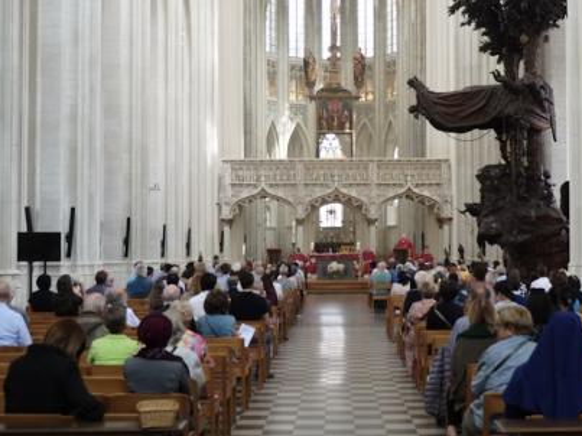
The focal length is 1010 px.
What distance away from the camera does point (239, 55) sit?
4432 cm

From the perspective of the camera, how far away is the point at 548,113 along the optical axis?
57.3 ft

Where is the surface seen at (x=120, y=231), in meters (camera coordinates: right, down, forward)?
(-3.48, 0.28, 21.06)

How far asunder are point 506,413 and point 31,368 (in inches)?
103

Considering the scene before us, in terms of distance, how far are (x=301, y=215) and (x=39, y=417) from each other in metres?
29.9

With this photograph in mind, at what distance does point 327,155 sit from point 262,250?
10643mm

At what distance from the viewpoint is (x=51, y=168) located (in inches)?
664

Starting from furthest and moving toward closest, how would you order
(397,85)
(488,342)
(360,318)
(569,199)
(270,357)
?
(397,85) → (360,318) → (569,199) → (270,357) → (488,342)

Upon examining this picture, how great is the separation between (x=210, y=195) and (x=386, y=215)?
2321cm

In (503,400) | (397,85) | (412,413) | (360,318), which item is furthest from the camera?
(397,85)

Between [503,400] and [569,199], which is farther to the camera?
[569,199]

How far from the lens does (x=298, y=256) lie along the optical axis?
37.9 meters

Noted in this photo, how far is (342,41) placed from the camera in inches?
2396

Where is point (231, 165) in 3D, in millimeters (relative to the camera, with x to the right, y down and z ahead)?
(-2116, -1904, 36690)

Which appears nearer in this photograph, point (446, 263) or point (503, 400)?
point (503, 400)

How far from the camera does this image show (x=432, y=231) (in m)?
39.4

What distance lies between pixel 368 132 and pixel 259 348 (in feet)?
159

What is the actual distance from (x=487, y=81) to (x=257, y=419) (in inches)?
796

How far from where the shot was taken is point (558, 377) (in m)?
5.33

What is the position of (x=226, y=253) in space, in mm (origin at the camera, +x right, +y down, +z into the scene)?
(-2311, 1264, 36564)

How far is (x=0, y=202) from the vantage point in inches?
502

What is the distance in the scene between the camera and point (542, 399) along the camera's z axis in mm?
5377

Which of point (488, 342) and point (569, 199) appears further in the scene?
point (569, 199)
